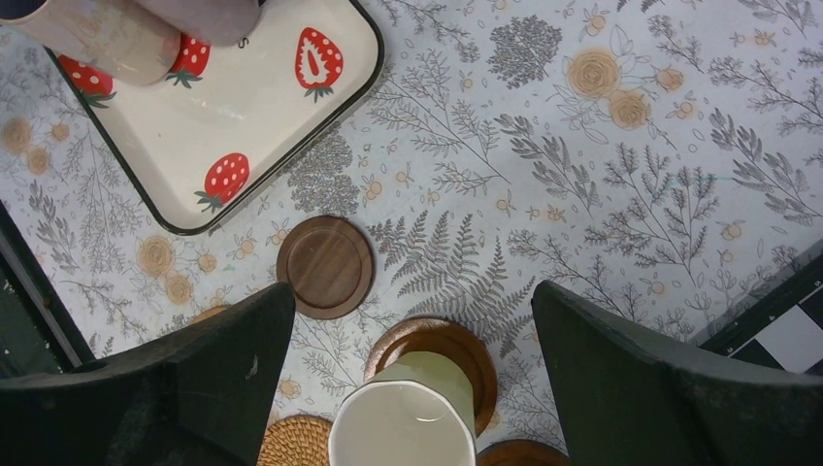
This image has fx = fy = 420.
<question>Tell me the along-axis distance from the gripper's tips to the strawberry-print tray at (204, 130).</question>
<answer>~250 millimeters.</answer>
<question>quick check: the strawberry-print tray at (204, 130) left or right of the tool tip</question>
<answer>Left.</answer>
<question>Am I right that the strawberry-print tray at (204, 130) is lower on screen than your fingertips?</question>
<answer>No.</answer>
